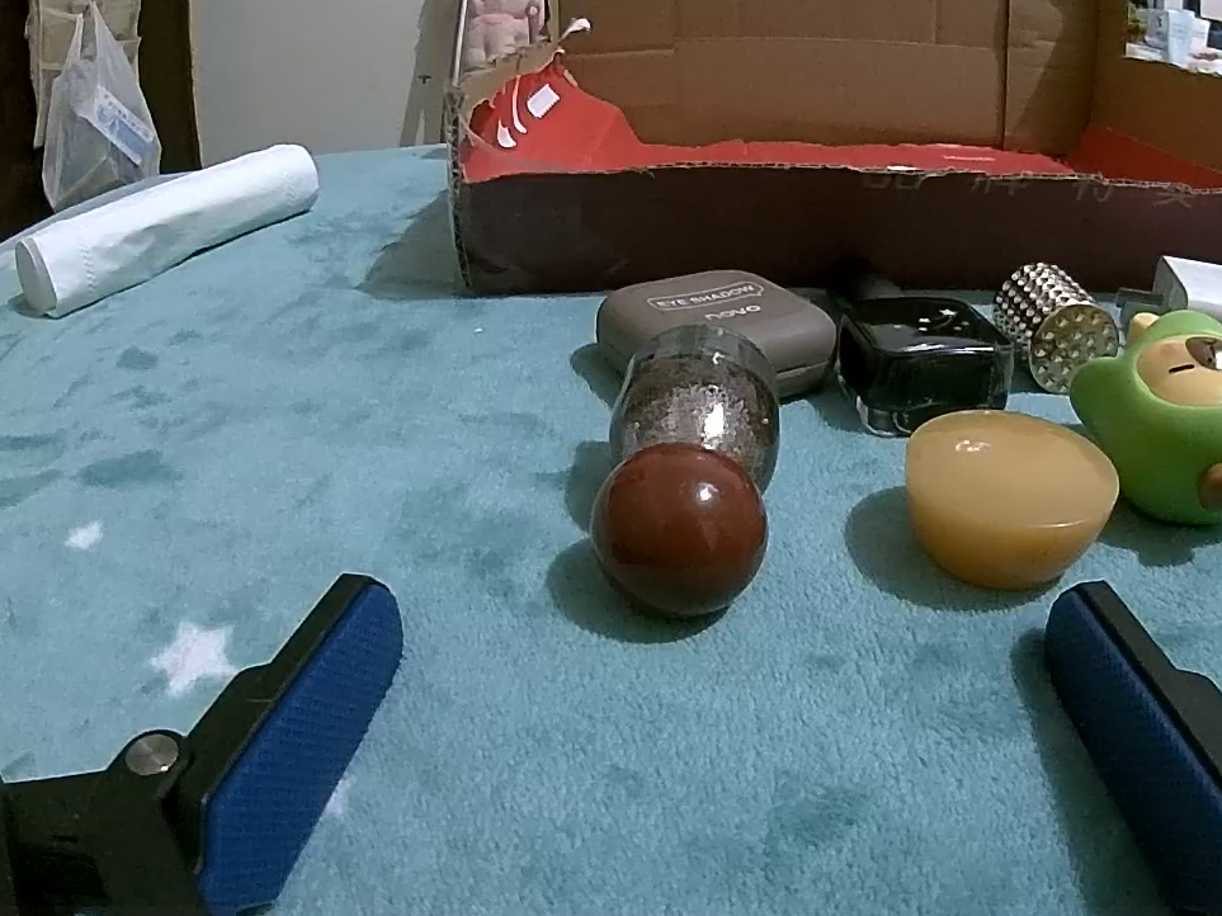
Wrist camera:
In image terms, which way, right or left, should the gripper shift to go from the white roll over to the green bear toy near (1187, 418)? Right.
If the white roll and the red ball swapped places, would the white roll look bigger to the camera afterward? Yes.
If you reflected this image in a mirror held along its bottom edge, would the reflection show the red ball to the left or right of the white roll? Right.
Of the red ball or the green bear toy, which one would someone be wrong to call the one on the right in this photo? The red ball.
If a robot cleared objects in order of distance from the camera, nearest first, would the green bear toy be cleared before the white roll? Yes.
